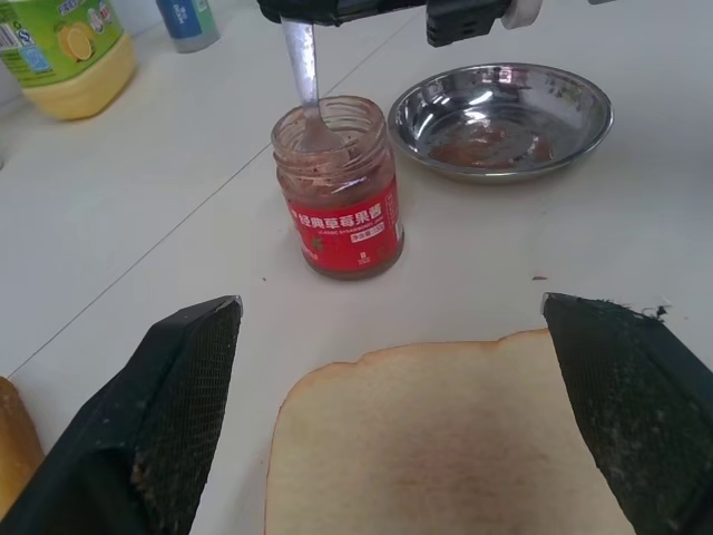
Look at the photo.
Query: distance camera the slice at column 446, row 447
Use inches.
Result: Roughly 6.1 inches from the viewpoint.
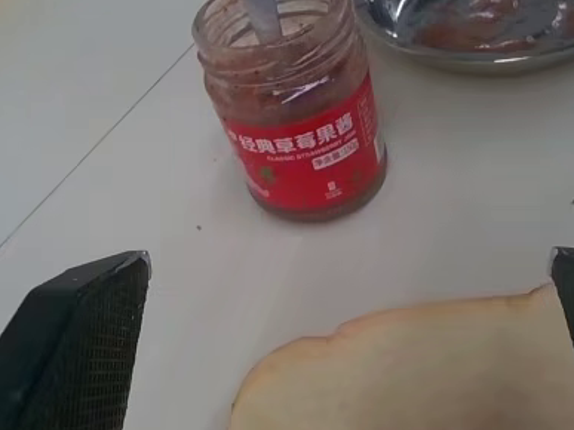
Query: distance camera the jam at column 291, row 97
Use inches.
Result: Roughly 7.2 inches from the viewpoint.
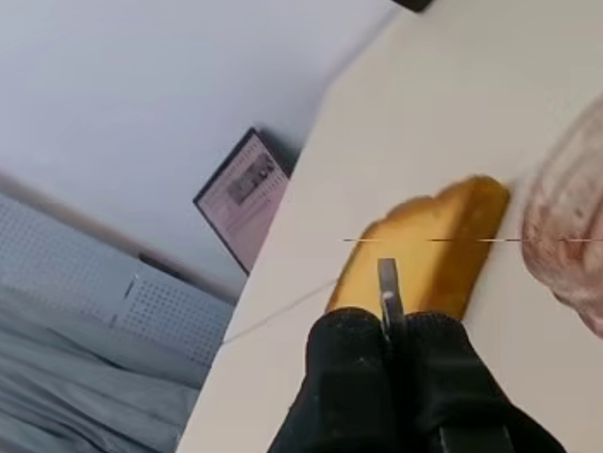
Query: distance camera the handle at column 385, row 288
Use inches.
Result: Roughly 4.0 inches from the viewpoint.
